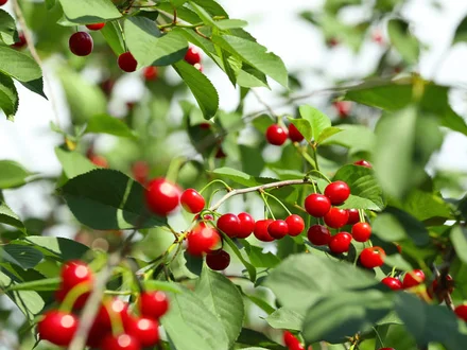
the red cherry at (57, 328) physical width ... 0.8 inches
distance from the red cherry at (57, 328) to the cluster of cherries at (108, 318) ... 1.0 inches
